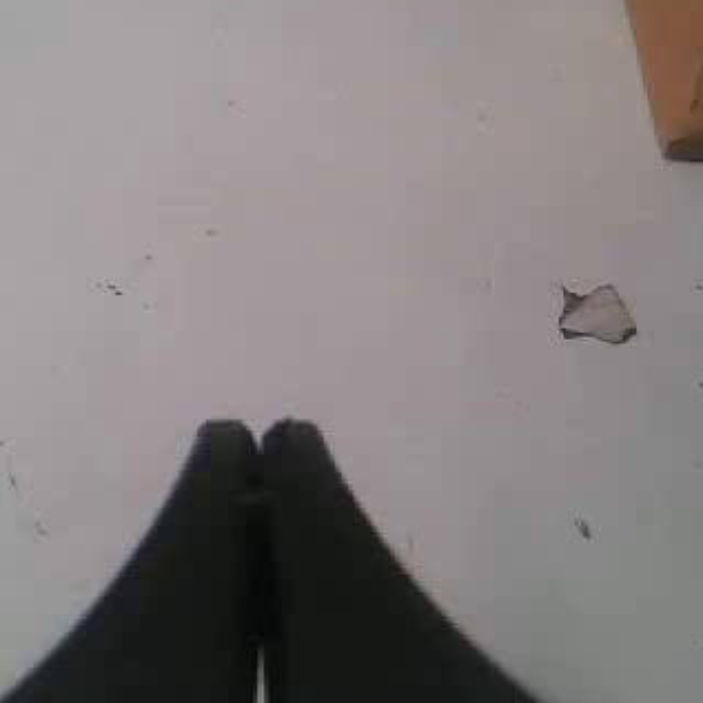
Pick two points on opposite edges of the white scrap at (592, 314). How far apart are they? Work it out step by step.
True span ≈ 1.9 cm
Endpoints: (559, 314), (630, 314)
Apparent span = 630 - 559 = 71 px
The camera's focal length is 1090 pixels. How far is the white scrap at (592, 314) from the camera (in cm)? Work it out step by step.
Depth = focal length * true span / apparent span = 1090 * 1.9 / 71 = 29.2 cm
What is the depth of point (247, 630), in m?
0.083
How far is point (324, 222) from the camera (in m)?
0.340
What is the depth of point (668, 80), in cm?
35.6
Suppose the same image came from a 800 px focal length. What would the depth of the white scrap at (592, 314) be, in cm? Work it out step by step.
Depth = focal length * true span / apparent span = 800 * 1.9 / 71 = 21.4 cm
